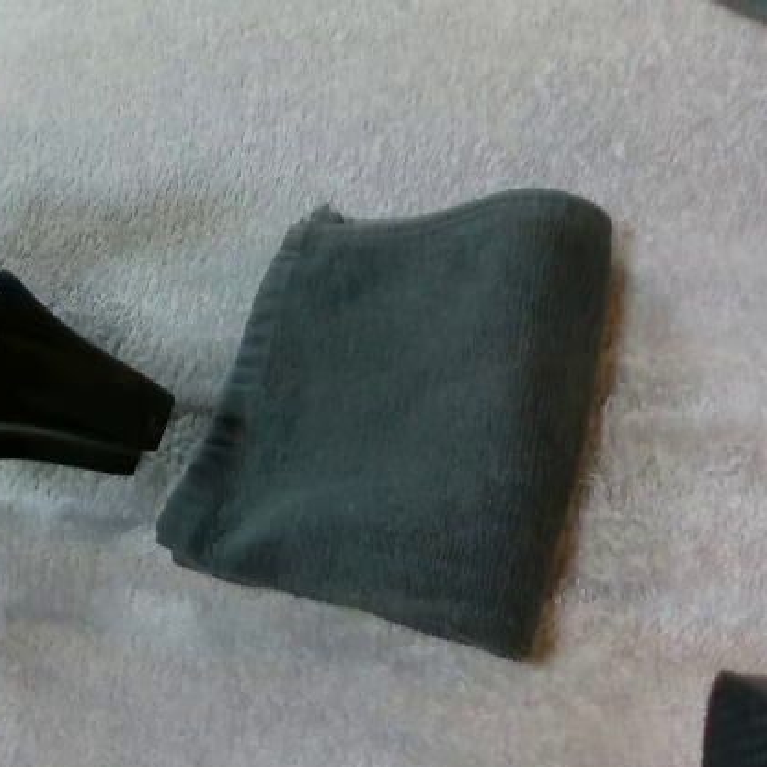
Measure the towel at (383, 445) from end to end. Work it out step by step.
True span ≈ 14.5 cm
Edges: (340, 603), (449, 209)
Span in pixels = sqrt((449 - 340)^2 + (603 - 209)^2) = 409 px
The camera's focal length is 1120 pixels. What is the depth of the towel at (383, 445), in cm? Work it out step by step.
Depth = focal length * true span / span in pixels = 1120 * 14.5 / 409 = 39.7 cm
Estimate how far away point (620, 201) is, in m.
0.37
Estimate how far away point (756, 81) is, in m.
0.36
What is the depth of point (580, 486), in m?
0.35
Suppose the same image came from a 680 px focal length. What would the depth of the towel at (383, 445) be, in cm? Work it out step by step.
Depth = focal length * true span / span in pixels = 680 * 14.5 / 409 = 24.1 cm
